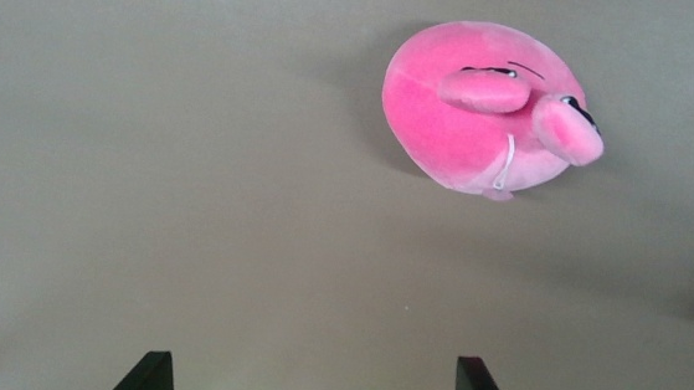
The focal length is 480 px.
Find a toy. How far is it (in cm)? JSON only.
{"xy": [483, 106], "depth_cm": 32.7}
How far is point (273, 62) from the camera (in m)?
0.52
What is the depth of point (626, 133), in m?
0.49
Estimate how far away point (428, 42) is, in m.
0.41
